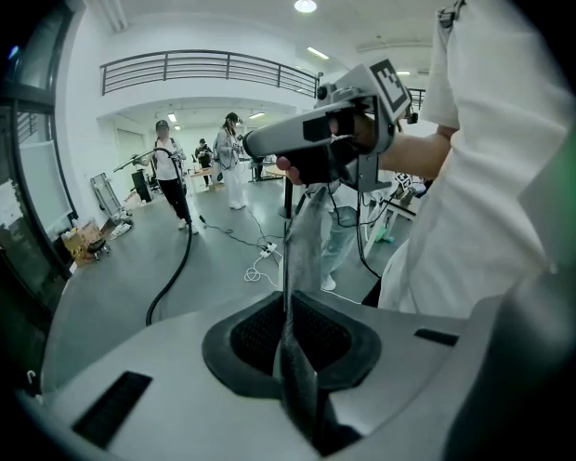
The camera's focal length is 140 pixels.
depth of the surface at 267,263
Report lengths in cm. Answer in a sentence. The camera sees the surface at 267,263 at a depth of 142.1 cm.
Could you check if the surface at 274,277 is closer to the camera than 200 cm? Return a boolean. True
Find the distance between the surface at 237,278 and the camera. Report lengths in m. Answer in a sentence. From where the picture was taken, the surface at 237,278 is about 1.245 m away.
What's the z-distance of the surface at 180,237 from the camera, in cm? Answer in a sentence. From the viewpoint of this photo, the surface at 180,237 is 170.7 cm away.
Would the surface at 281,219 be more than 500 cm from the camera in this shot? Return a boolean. False
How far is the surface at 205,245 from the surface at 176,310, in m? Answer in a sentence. The surface at 176,310 lies at a distance from the surface at 205,245 of about 0.867 m.
